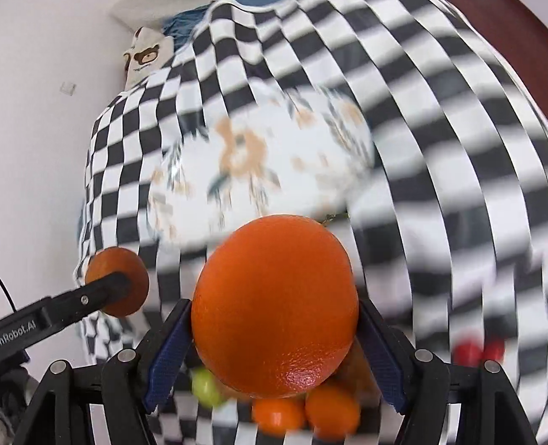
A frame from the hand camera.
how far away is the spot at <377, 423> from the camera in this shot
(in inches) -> 7.3 in.
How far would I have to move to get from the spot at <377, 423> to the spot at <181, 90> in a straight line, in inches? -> 18.3 in.
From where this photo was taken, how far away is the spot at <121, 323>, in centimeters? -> 30.7 cm.
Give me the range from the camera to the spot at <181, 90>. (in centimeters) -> 31.2 cm.
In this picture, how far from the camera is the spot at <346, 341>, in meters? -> 0.095 m.
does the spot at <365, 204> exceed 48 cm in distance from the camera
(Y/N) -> N.
